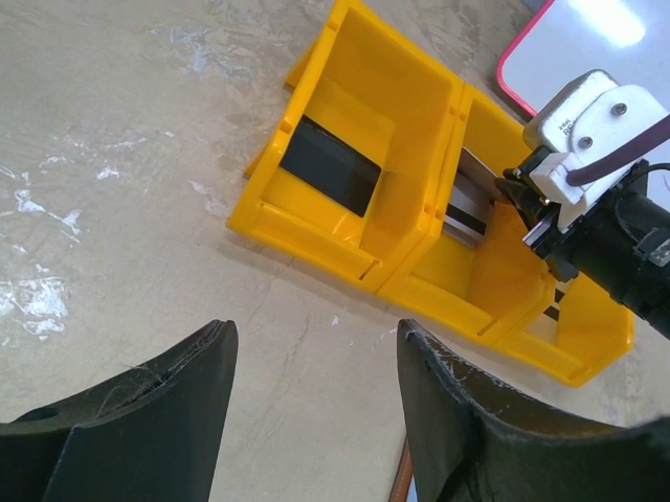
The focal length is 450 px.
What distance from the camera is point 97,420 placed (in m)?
0.068

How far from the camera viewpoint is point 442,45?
0.472 m

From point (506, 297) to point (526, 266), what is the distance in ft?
0.100

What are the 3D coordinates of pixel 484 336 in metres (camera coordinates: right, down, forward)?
(0.124, 0.071, 0.370)

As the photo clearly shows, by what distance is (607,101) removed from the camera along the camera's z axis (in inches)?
7.86

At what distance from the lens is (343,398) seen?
1.118 ft

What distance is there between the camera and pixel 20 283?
0.260m

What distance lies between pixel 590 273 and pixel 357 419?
0.194m

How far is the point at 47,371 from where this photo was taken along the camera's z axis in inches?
10.15

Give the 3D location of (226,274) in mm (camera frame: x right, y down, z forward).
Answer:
(-76, 17, 318)

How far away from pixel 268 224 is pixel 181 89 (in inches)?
4.92

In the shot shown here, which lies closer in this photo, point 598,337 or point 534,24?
point 598,337

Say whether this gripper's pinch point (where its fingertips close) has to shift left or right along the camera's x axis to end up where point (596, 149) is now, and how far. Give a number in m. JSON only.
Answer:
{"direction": "right", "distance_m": 0.130}

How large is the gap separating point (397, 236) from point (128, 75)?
219mm

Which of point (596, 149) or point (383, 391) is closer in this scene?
point (596, 149)

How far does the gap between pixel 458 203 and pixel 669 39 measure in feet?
0.939

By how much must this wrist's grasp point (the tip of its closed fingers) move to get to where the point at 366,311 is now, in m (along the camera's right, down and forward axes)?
(0.033, 0.022, 0.217)

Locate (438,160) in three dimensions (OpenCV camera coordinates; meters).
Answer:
(0.075, -0.066, 0.326)

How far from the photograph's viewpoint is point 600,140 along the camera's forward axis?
208mm

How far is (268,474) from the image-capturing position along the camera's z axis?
30.4 cm

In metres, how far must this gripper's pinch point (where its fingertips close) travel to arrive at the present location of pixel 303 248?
0.169

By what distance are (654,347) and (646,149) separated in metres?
0.464

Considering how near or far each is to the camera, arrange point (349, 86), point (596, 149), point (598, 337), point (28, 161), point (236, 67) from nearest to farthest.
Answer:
point (596, 149) < point (28, 161) < point (236, 67) < point (349, 86) < point (598, 337)

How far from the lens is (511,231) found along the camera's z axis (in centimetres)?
39.8

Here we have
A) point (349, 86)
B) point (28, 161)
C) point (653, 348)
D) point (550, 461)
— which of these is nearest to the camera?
point (550, 461)

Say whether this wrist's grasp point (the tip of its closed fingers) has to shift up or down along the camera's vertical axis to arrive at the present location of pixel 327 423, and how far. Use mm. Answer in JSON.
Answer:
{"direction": "down", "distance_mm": 101}
